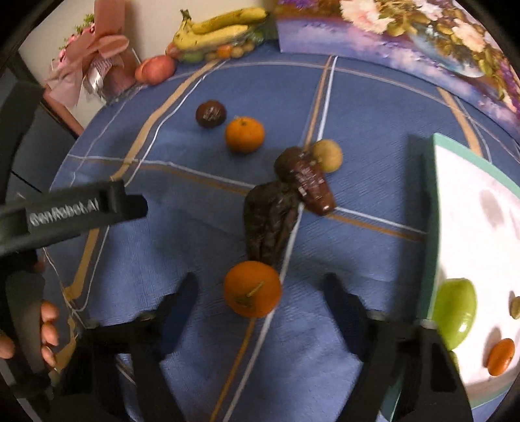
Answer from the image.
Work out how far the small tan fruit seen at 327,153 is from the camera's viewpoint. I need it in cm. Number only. 13.8
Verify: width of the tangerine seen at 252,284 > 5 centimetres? No
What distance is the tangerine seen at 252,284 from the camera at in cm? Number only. 10.5
